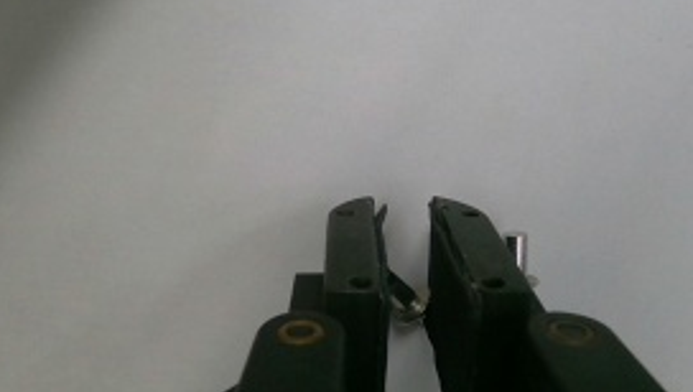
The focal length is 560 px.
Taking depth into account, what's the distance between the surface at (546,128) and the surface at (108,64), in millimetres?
Best guess: 98 mm.
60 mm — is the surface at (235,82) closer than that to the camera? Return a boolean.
false
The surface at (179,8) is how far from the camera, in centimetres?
About 12.6 cm from the camera.
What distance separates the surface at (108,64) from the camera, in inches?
The depth is 4.8 in.
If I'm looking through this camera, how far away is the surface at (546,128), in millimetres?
Its depth is about 123 mm.
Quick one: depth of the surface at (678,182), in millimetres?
Somewhere near 121 mm.
